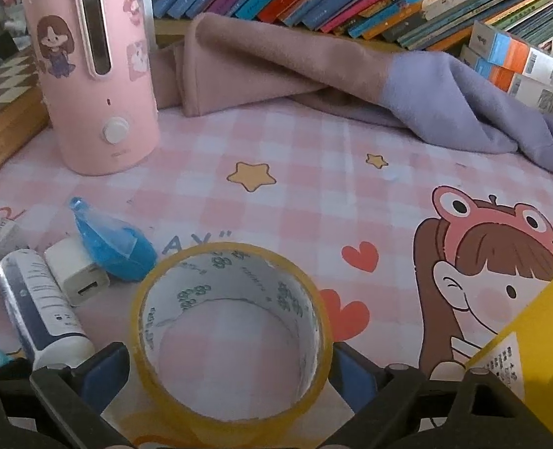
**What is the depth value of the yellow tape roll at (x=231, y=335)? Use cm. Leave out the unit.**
18.3

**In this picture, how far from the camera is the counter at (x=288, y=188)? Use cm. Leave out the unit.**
26.7

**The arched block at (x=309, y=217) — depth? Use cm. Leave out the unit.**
No arched block in view

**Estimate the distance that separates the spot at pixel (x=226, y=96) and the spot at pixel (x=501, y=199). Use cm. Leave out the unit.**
27.4

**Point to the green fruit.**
No green fruit visible

